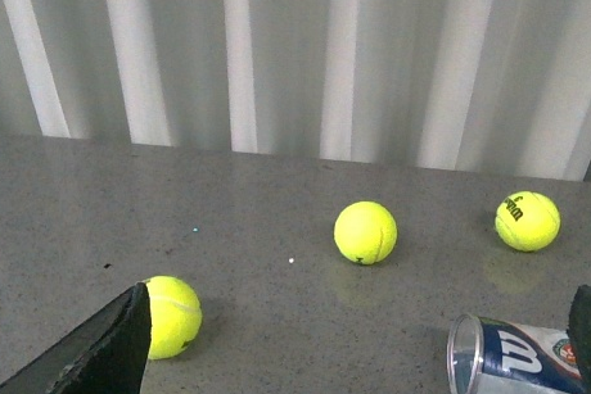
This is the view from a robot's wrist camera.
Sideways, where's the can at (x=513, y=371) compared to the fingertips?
Approximately 13.5cm right.
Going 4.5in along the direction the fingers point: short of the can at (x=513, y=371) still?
Yes.
